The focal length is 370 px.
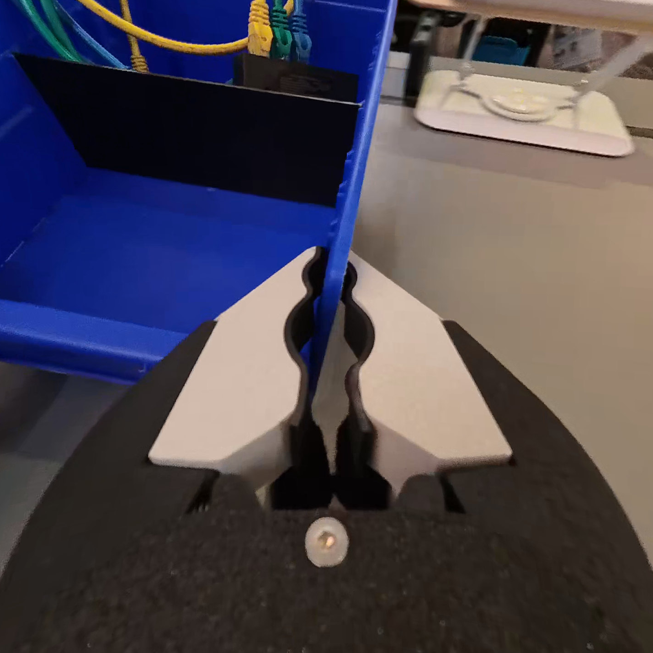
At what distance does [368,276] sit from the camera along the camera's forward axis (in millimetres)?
112

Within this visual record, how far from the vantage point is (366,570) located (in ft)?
0.166

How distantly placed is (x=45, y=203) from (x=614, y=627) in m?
0.303

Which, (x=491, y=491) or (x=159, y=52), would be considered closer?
(x=491, y=491)

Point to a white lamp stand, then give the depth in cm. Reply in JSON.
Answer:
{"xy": [521, 115], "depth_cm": 38.5}

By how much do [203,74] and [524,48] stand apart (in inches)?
80.94

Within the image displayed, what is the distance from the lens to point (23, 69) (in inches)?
7.78

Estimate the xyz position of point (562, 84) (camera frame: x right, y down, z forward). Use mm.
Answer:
(317, -326, 453)

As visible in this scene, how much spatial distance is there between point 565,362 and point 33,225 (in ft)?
1.109

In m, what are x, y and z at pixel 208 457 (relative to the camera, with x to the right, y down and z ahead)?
(-0.020, 0.022, 0.067)

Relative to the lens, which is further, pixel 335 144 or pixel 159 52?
pixel 159 52

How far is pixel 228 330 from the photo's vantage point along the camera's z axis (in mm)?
94

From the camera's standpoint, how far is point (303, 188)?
0.235m

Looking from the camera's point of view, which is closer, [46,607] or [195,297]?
[46,607]

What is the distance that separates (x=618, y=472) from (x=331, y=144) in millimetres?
228

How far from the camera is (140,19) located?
0.269 metres

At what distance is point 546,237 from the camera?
28.6 centimetres

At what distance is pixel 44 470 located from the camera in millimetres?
189
